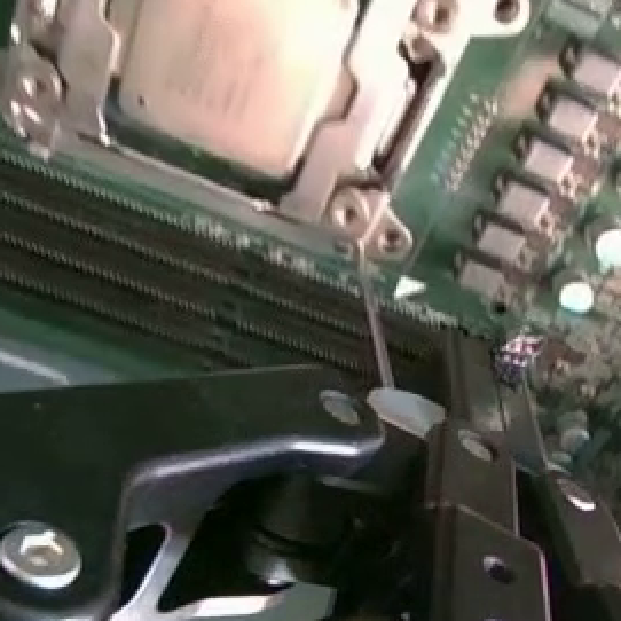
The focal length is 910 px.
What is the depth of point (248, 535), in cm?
10.7
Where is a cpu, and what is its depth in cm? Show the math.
Location: (248, 49)
Opposite edges: (141, 6), (338, 91)
Span in pixels = sqrt((338 - 141)^2 + (91 - 6)^2) = 215 px
Real span ≈ 4.1 cm
Distance = focal length * real span / span in pixels = 910 * 4.1 / 215 = 17.4 cm
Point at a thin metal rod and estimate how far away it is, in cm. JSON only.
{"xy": [376, 321], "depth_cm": 22.0}
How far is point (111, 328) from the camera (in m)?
0.226
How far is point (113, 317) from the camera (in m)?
0.223
